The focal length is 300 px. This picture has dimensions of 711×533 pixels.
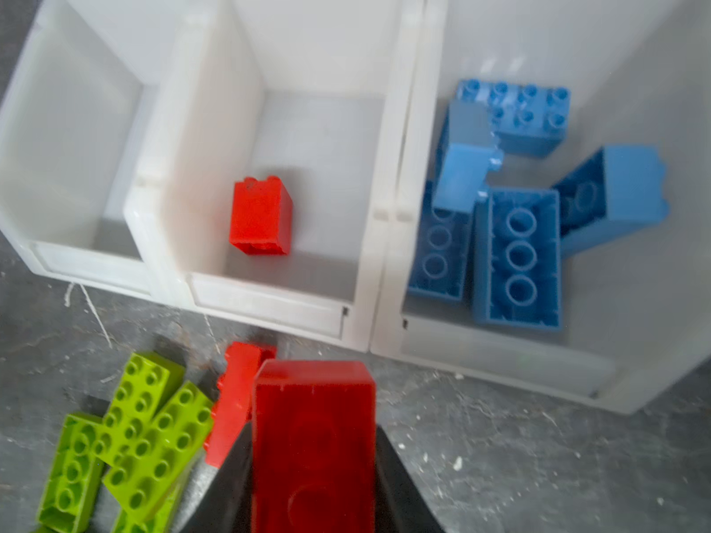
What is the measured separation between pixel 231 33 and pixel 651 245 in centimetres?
23.6

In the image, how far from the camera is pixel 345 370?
85 mm

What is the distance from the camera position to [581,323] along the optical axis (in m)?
0.182

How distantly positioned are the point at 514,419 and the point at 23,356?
0.355 meters

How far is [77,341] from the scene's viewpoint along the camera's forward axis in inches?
8.00

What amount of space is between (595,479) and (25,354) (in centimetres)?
39.2

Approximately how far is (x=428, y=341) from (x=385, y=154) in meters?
0.086

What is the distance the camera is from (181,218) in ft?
0.487

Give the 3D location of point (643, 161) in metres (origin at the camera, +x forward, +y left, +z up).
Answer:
(0.141, -0.116, 0.041)

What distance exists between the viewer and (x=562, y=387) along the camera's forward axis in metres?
0.155

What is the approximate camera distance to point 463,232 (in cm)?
17.8

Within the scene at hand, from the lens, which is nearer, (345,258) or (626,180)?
(626,180)

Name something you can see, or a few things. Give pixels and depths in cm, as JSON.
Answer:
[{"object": "blue legos", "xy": [516, 258], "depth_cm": 16.2}, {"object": "held red brick", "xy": [313, 443], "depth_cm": 7.4}]

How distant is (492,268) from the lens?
0.507ft

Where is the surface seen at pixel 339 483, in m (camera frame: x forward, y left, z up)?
(0.075, 0.005, -0.051)

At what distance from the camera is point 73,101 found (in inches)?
7.33

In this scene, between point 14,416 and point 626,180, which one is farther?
point 14,416

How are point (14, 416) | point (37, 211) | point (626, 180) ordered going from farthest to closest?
1. point (14, 416)
2. point (37, 211)
3. point (626, 180)
